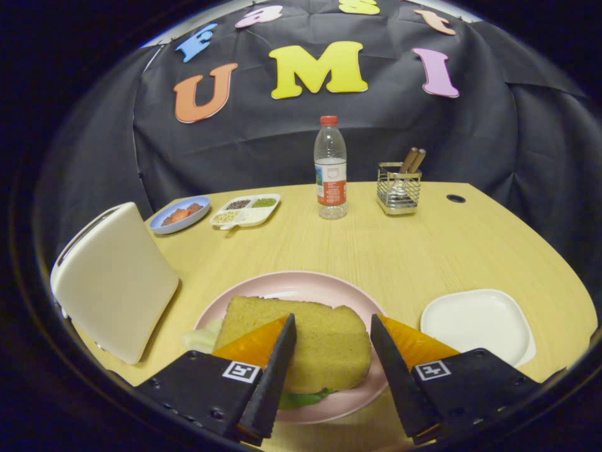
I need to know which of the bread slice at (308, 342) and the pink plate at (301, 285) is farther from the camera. the pink plate
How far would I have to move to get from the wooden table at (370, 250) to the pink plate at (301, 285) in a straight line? Just about 135 mm.
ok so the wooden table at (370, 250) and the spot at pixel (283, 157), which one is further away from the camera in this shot The more distant is the spot at pixel (283, 157).
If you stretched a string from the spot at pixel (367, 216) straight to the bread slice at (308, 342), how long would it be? My estimate is 339 mm.
